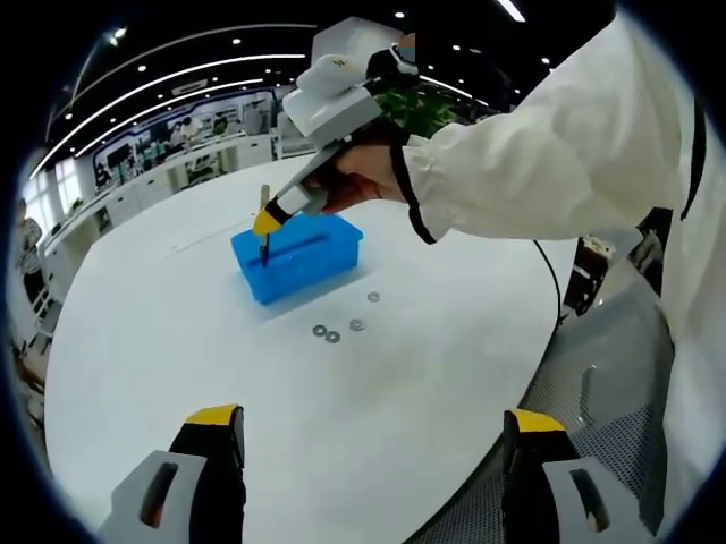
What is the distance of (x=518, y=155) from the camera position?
5.25 inches

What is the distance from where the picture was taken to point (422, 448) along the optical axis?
177 millimetres

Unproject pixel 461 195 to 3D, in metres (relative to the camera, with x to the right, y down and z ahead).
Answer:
(0.069, -0.079, 0.174)

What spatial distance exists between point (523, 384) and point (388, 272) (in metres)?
0.24

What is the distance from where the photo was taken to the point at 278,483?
141mm

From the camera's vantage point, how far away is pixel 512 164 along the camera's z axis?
139mm

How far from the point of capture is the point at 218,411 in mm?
81

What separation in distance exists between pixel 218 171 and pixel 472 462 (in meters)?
4.47

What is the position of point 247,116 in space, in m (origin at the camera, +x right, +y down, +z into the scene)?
(-1.599, -2.206, 2.066)

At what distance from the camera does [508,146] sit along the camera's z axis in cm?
13.4

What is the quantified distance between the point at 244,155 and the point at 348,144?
2523 mm

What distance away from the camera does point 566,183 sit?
4.90 inches

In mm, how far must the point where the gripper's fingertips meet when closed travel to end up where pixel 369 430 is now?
97

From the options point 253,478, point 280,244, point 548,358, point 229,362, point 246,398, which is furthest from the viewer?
point 280,244

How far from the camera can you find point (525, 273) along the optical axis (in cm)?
38.6

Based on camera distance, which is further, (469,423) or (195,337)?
(195,337)

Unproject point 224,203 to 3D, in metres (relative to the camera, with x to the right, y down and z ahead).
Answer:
(-0.421, -0.247, 0.535)

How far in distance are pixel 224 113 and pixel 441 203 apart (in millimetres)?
5440

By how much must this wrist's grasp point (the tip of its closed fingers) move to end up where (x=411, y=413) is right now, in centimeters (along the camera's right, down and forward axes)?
(3.0, 5.4, 8.7)

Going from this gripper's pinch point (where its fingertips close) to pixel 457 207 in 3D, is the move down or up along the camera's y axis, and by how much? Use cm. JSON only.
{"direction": "up", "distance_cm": 13.0}

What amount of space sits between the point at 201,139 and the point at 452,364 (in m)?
5.18

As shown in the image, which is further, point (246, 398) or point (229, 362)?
point (229, 362)

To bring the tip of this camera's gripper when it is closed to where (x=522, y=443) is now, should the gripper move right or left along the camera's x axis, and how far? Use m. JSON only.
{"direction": "right", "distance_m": 0.051}

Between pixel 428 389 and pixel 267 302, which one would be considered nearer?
pixel 428 389

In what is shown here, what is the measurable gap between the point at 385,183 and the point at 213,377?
0.26 meters

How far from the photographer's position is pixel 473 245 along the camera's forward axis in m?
0.44

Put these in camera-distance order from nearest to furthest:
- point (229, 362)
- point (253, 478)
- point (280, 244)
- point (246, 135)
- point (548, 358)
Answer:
point (253, 478) → point (229, 362) → point (548, 358) → point (280, 244) → point (246, 135)
